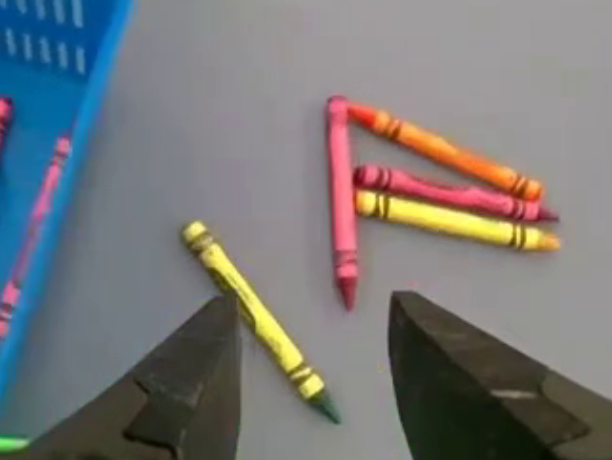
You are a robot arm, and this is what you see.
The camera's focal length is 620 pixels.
In a horizontally flipped copy of this photo, is the pink crayon at pixel <376, 178> to the left or right of the yellow crayon at pixel <203, 245>?
Answer: left
To stop the pink crayon at pixel <376, 178> from being pushed sideways into the yellow crayon at pixel <203, 245>, which side of the pink crayon at pixel <376, 178> should a stopper go on, right or left, as the camera sees it?
Answer: left
